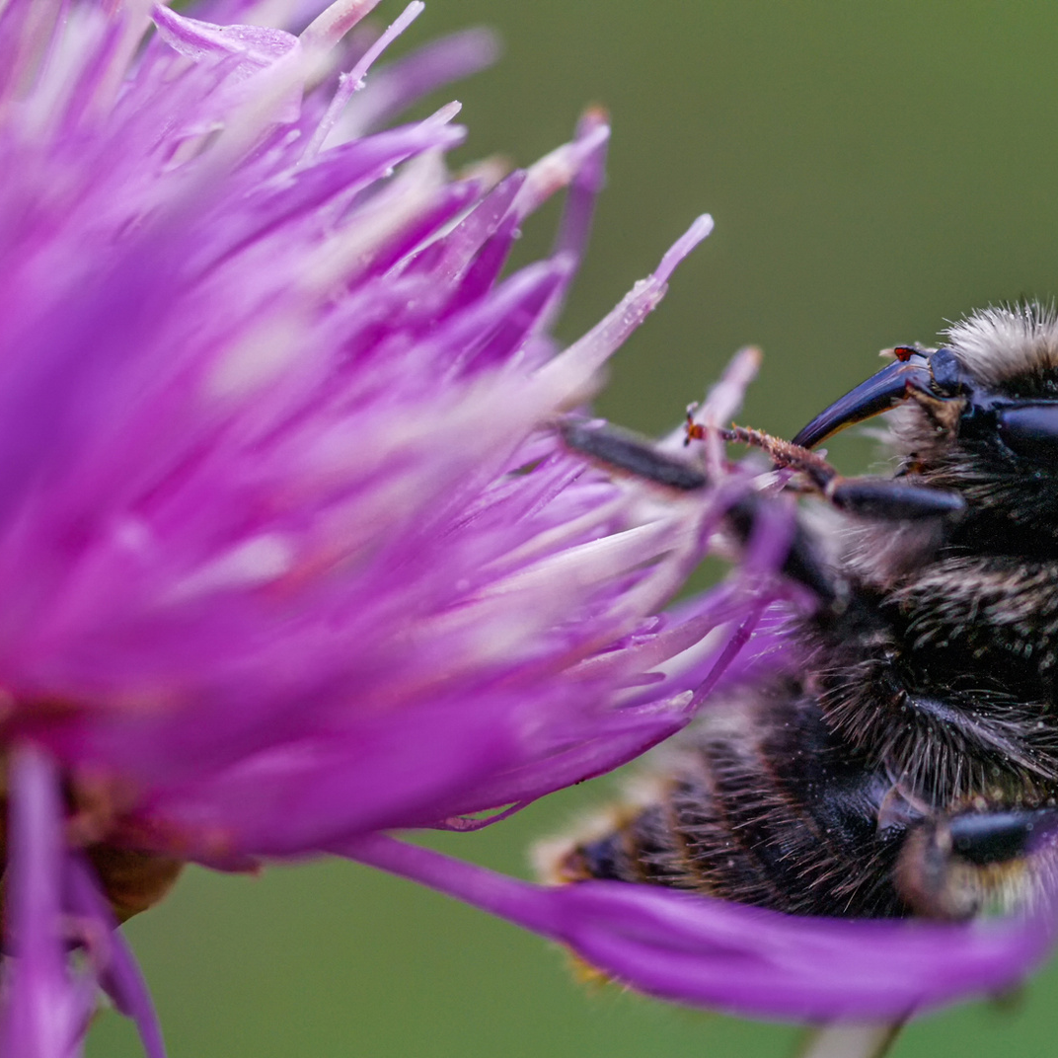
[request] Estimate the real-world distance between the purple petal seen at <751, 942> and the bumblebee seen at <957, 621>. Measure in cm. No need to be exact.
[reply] Straight line: 1 centimeter.
